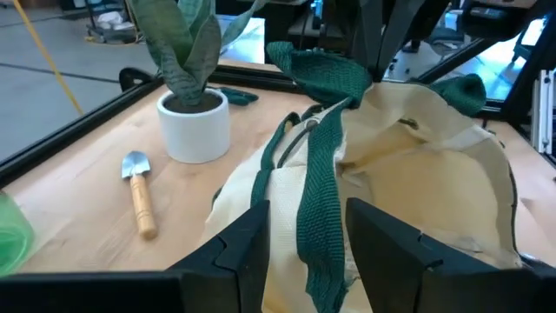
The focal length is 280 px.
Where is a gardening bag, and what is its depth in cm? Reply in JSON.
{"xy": [446, 157], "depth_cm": 17.3}
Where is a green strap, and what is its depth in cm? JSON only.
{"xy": [323, 136], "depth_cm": 12.2}
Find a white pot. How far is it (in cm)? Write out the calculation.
Location: (195, 131)
Edge pixels: (161, 128), (230, 124)
Size in pixels = sqrt((230 - 161)**2 + (128 - 124)**2) = 69 px
Real size ~ 9.1 cm
Depth = focal length * real size / size in pixels = 280 * 9.1 / 69 = 36.9 cm
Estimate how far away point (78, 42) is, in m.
3.75
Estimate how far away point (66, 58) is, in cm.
319.1
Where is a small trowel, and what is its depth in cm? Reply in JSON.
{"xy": [135, 166], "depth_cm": 36.4}
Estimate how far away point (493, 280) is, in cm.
4.2
